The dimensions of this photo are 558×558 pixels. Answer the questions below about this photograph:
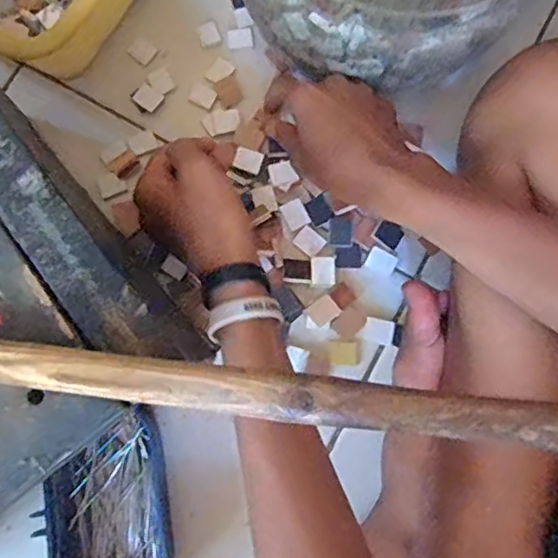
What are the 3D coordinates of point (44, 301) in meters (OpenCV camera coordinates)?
(-0.116, 0.011, 0.293)

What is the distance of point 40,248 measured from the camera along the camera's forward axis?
0.298 meters

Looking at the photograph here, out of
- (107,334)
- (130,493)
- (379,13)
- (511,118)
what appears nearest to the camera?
(107,334)

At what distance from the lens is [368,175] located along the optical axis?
1.356ft

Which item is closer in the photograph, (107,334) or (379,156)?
(107,334)

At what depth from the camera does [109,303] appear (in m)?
0.295

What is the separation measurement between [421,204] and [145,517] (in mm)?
307

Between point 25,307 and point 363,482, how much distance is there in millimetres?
281

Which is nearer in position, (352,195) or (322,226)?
(352,195)

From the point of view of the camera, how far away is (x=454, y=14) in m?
0.384

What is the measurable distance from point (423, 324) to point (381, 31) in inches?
8.14

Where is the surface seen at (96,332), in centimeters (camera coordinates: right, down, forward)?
(-8.9, 2.6, 29.3)

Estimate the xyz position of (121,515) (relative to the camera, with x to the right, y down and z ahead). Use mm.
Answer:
(-120, 178, 468)

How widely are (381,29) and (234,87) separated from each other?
16.5 cm

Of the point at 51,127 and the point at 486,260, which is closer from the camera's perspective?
the point at 486,260

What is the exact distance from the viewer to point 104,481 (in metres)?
0.467

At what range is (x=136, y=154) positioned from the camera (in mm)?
507

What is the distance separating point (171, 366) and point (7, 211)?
11.8 centimetres

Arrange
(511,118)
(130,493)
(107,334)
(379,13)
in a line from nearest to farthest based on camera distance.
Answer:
(107,334) < (379,13) < (511,118) < (130,493)

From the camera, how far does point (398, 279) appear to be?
20.00 inches

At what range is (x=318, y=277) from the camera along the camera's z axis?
1.633 ft

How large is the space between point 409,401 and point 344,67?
0.265 m

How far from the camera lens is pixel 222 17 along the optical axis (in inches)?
20.89
